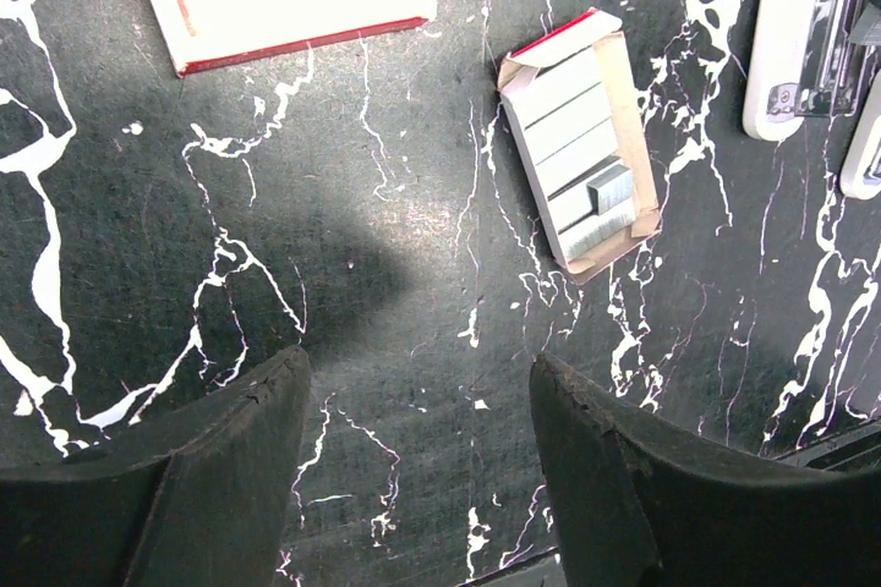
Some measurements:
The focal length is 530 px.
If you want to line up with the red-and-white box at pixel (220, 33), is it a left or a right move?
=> left
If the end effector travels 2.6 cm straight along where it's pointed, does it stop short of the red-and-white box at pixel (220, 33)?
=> Yes
